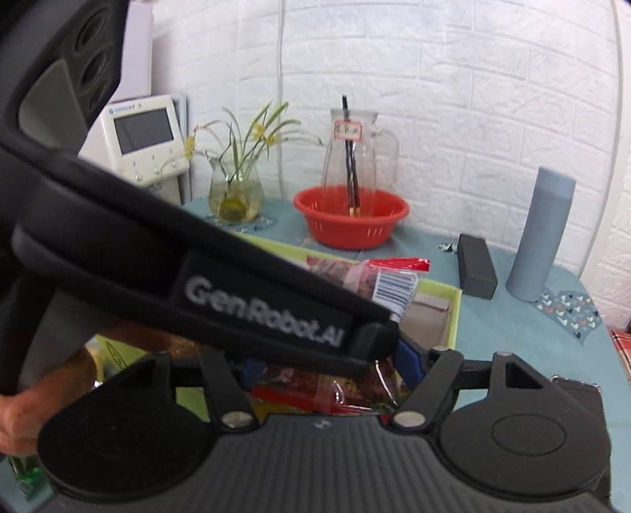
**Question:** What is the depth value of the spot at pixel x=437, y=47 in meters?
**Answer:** 0.374 m.

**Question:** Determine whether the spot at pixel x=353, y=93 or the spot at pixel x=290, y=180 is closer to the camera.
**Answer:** The spot at pixel x=353, y=93.

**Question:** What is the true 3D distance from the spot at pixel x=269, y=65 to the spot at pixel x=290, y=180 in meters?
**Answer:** 0.263 m.

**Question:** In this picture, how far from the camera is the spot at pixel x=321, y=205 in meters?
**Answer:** 0.514 m.

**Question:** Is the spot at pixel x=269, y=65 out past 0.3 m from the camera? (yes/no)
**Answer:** Yes.

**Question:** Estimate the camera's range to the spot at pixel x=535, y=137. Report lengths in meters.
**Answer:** 0.372 m.

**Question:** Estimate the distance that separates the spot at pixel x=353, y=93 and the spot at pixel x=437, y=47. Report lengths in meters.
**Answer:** 0.181 m.

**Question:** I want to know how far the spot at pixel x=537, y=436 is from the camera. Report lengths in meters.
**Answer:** 0.041 m.

